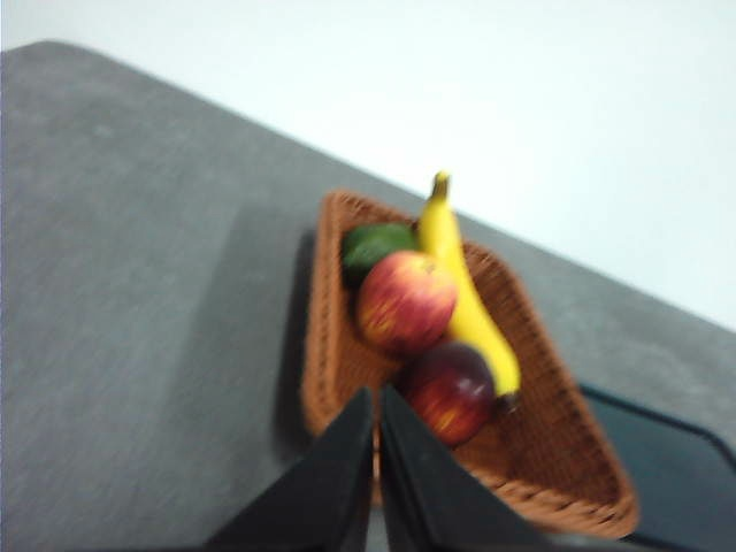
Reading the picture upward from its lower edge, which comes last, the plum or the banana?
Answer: The banana.
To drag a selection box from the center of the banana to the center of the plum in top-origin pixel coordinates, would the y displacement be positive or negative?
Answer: Positive.
